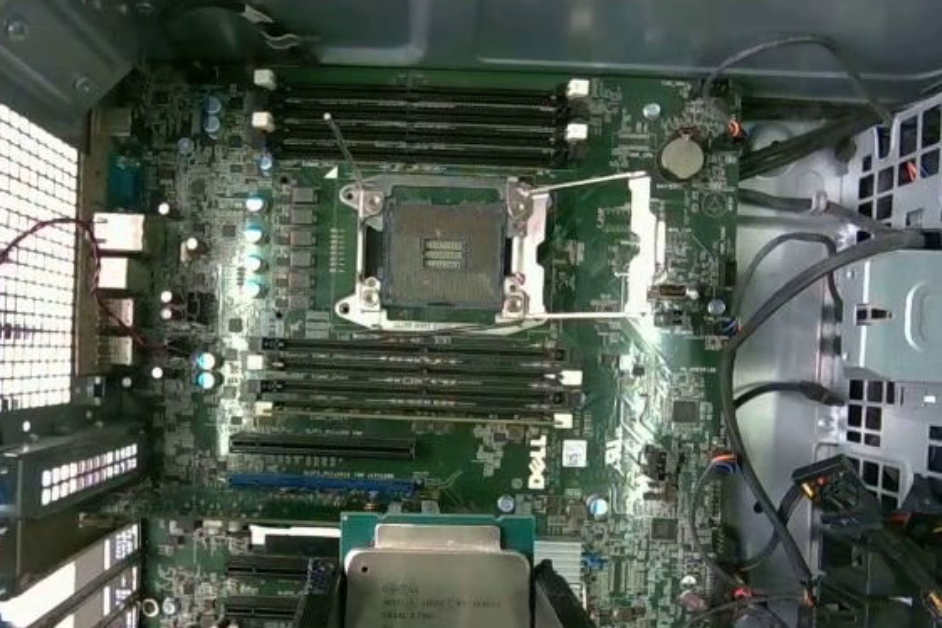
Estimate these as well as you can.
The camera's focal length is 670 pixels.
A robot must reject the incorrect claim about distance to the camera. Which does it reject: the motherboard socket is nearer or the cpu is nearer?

the motherboard socket is nearer

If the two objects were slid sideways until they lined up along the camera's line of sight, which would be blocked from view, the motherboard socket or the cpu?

the motherboard socket

